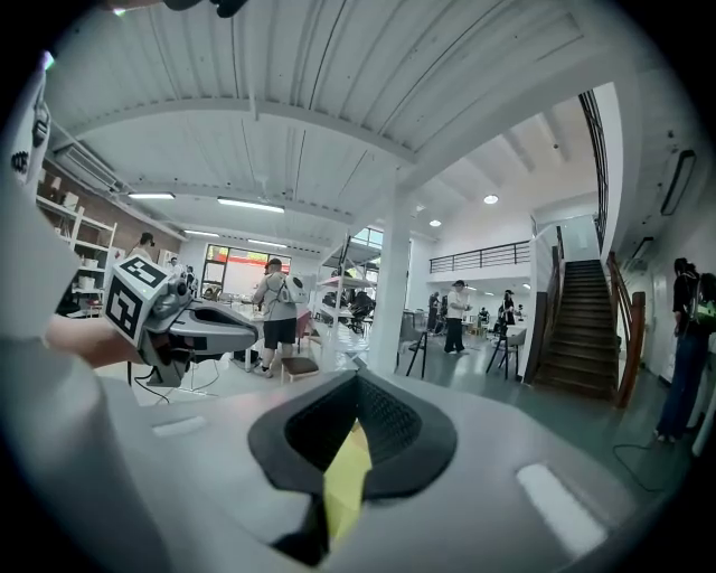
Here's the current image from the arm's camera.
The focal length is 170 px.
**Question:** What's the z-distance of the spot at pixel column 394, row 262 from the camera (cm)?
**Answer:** Maybe 177.5 cm.

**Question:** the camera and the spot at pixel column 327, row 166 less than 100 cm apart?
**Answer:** No.

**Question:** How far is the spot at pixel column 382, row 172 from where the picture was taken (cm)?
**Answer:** It's roughly 196.9 cm from the lens.

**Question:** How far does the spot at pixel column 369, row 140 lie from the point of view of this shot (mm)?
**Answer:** About 1323 mm.

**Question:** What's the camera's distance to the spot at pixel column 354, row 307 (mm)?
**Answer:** It's about 1911 mm away.

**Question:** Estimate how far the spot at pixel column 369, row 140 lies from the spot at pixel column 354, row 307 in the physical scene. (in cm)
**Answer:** ~174.6 cm

